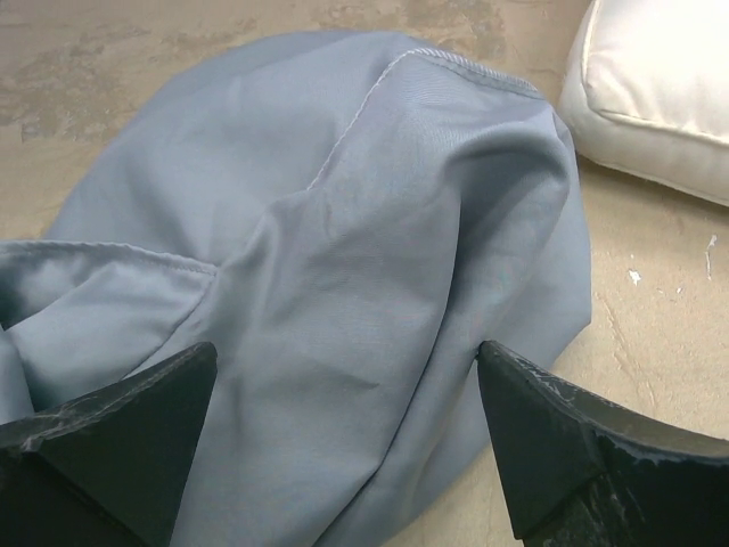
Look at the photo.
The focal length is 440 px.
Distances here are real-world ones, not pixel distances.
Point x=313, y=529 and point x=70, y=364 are 4.2 inches apart.
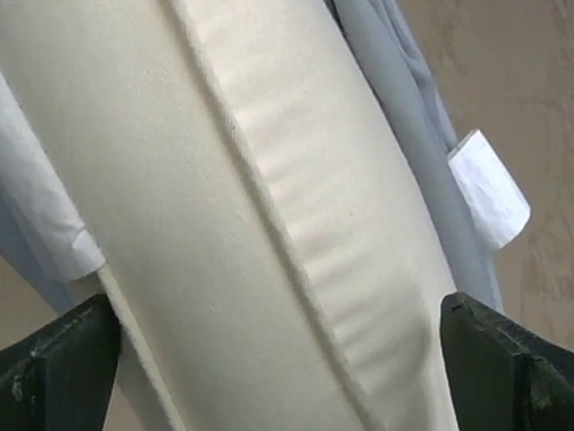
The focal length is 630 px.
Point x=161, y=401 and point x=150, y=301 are 0.9 inches apart.
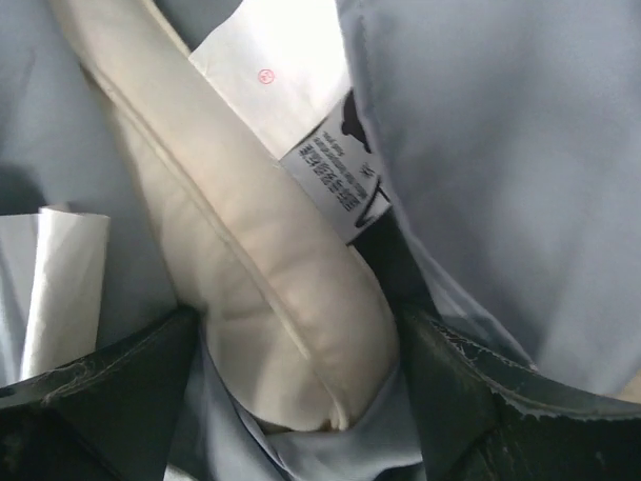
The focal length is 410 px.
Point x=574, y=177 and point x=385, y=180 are 2.2 inches apart.
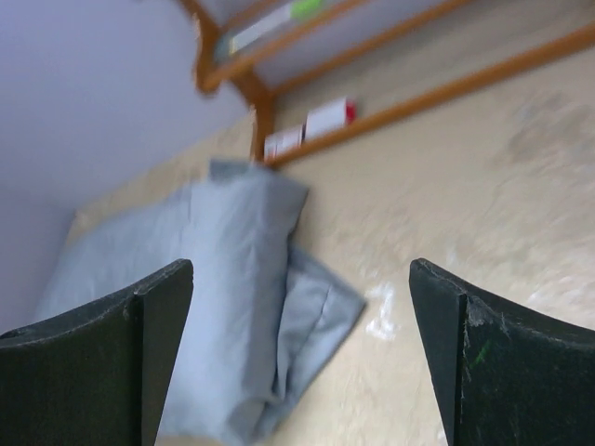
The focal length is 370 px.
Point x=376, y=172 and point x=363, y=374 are 9.5 inches apart.
